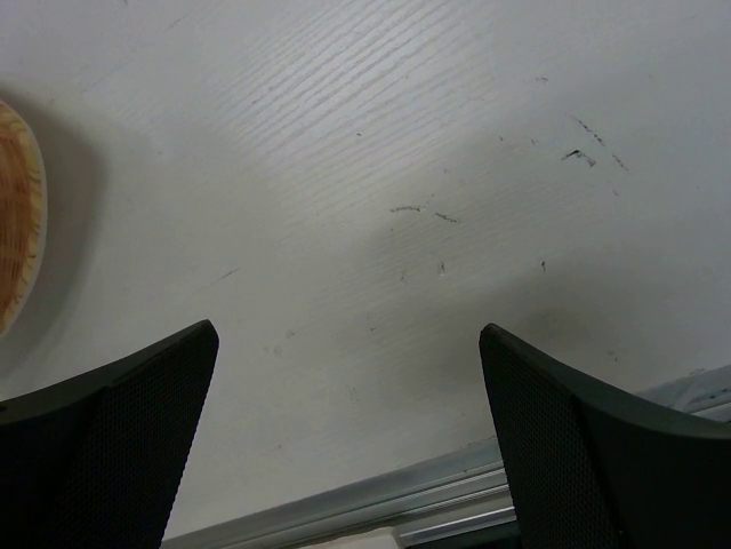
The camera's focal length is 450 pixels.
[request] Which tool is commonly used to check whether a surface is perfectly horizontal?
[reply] A spirit level
[request] So how far away from us is the spot located at [400, 503] in this picture (inches)? Answer in JSON.
[reply] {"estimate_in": 11.3}
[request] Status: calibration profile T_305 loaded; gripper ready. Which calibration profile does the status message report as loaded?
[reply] The loaded calibration profile is T_305.
[request] Between point [703, 81] and point [273, 403], which is at greater depth? Answer in JSON.
[reply] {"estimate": "point [273, 403]"}
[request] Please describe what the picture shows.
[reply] The picture shows a pale, scuffed surface with a metallic strip along its lower edge, a rounded brown object partly visible at the left, and two dark gripper fingers in the foreground.
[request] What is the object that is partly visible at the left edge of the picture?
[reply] It is a rounded brown object with a woven-looking pattern and a lighter rim, possibly a basket or a plate.
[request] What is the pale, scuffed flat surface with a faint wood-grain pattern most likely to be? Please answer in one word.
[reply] Table
[request] Compute the depth of point [162, 176] in camera coordinates. Give it in inches. Answer in JSON.
[reply] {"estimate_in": 10.2}
[request] camera to point [467, 451] distance pls
Give it in inches. Answer in JSON.
[reply] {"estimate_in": 10.4}
